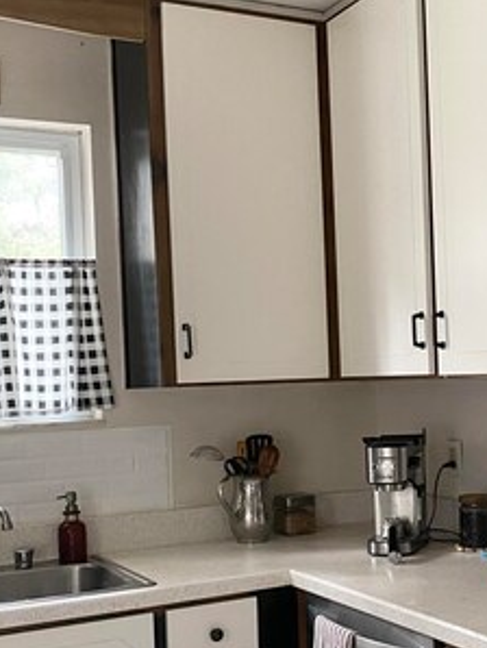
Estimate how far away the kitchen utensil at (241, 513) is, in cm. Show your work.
Endpoints: (245, 475), (245, 543)
True size ≈ 19.6 cm
Apparent size = 543 - 475 = 68 px
Focal length ≈ 1000 px
Depth = focal length · true size / apparent size = 1000 · 19.6 / 68 = 288.2 cm
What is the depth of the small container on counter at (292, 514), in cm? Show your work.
Endpoints: (273, 514), (316, 514)
True size ≈ 12.8 cm
Apparent size = 316 - 273 = 43 px
Depth = focal length · true size / apparent size = 1000 · 12.8 / 43 = 297.7 cm
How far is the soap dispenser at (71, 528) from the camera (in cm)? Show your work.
Endpoints: (70, 491), (73, 564)
True size ≈ 20.0 cm
Apparent size = √((73 - 70)² + (564 - 491)²) = 73 px
Depth = focal length · true size / apparent size = 1000 · 20.0 / 73 = 274.0 cm
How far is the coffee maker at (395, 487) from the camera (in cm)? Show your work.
Endpoints: (393, 434), (399, 557)
True size ≈ 31.5 cm
Apparent size = √((399 - 393)² + (557 - 434)²) = 123 px
Depth = focal length · true size / apparent size = 1000 · 31.5 / 123 = 256.1 cm
